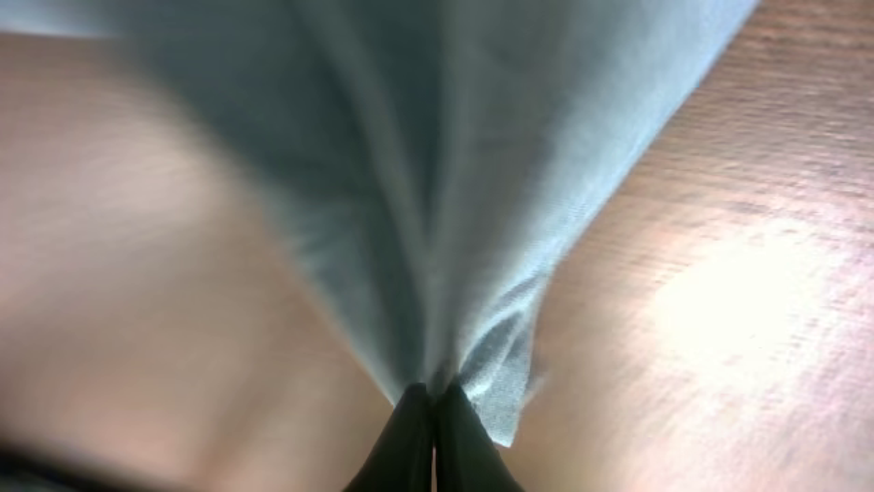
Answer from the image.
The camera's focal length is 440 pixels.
Specify the displacement of the fingertips to the grey-blue cloth at (439, 125), resolved along the gripper's left-right, up-down and forward-back axes. -> The move is 0.1 cm right, 5.5 cm up and 2.7 cm forward.
